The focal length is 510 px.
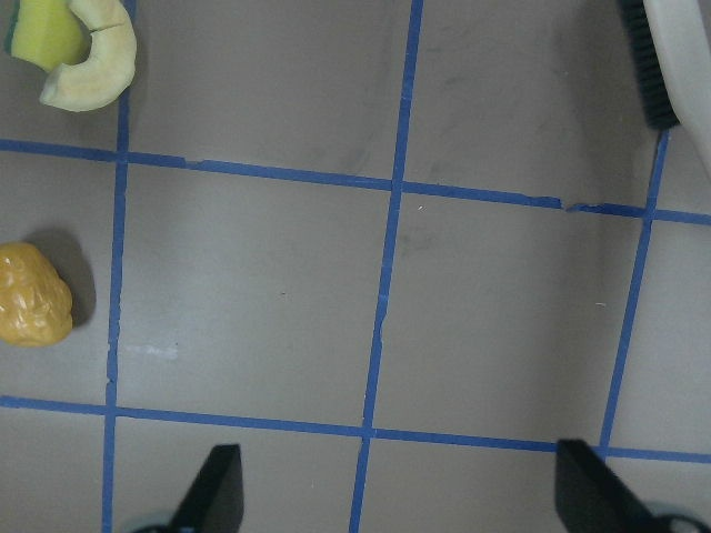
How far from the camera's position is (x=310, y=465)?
1.652 ft

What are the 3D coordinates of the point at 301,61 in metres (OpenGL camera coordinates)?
(-0.052, 0.175, -0.445)

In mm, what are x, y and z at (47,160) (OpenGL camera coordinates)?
(-277, 90, -450)

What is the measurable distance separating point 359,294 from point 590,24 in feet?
1.04

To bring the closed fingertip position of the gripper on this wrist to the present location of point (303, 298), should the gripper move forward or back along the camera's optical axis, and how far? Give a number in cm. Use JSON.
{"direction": "forward", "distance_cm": 31.8}

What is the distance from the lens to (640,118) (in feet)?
1.53

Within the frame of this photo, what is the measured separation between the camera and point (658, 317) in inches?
19.49

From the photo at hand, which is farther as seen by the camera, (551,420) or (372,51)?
(551,420)

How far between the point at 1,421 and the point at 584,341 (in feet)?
1.84

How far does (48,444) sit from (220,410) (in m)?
0.17

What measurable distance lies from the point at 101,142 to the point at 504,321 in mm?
400

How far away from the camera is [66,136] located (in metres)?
0.45

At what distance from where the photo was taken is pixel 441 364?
0.49m

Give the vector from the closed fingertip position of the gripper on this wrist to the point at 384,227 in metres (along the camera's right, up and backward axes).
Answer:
(0.010, 0.093, -0.311)

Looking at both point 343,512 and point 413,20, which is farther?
point 343,512

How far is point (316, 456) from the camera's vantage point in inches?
19.78

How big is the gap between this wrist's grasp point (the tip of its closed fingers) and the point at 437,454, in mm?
377

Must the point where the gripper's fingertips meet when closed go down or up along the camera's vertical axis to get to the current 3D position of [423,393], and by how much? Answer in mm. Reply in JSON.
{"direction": "down", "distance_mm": 66}

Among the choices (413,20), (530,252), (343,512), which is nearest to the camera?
(413,20)

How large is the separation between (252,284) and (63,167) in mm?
194

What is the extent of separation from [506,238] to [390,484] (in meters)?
0.27

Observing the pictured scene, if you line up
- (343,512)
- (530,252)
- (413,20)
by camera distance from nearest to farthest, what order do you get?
(413,20), (530,252), (343,512)

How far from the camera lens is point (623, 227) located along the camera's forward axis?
0.48 metres

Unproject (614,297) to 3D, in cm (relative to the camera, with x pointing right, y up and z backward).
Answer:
(24.1, -3.2, -49.0)

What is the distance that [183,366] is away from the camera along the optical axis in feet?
1.58

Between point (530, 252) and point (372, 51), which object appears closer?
point (372, 51)

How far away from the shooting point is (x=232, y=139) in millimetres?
453
